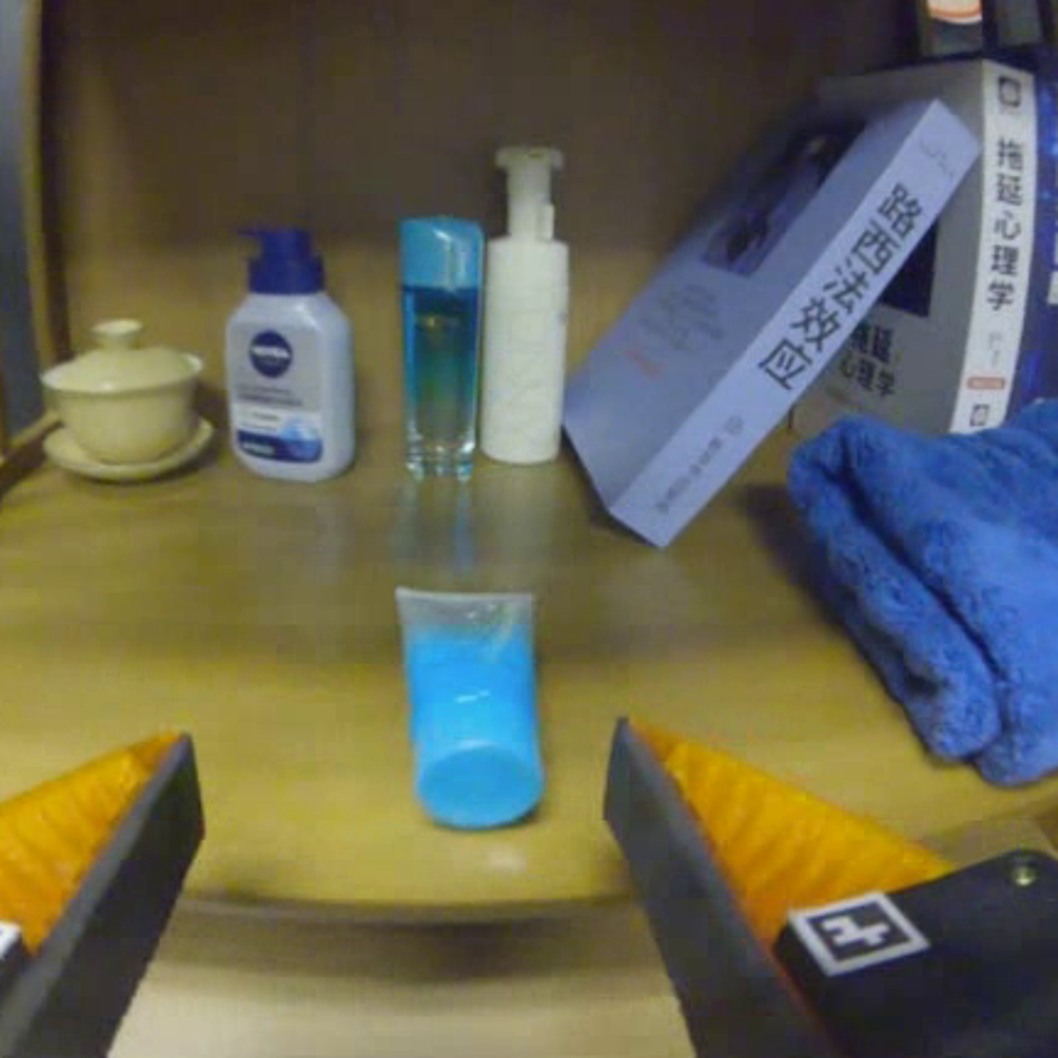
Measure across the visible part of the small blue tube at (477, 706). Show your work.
Real span ≈ 3.1 cm
Edge pixels: (411, 710), (536, 703)
Span in pixels = √((536 - 411)² + (710 - 703)²) = 125 px
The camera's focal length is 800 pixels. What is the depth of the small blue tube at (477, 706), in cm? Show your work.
Distance = focal length × real span / span in pixels = 800 × 3.1 / 125 = 19.8 cm
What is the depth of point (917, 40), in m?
0.372
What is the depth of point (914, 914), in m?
0.065
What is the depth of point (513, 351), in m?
0.433
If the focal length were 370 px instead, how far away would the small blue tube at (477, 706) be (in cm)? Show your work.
Distance = focal length × real span / span in pixels = 370 × 3.1 / 125 = 9.2 cm
